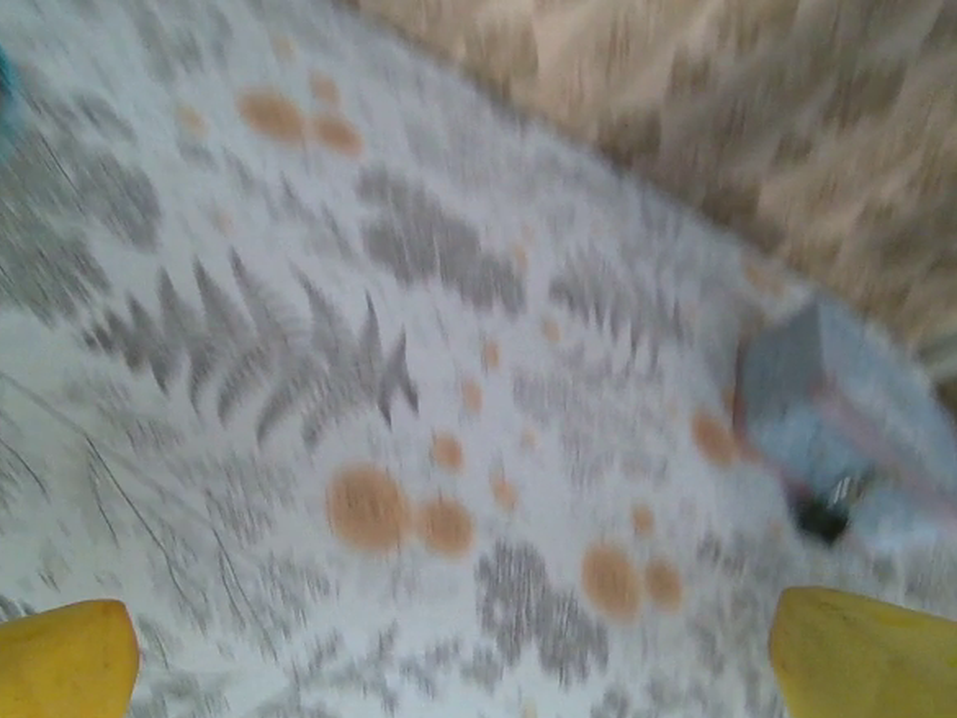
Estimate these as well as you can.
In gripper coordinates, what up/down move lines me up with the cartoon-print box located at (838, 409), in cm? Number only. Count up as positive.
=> -12.5
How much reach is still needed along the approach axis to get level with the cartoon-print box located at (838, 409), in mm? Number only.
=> 311
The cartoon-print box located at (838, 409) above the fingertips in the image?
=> yes
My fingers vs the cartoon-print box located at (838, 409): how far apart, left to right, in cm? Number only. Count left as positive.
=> -26.7
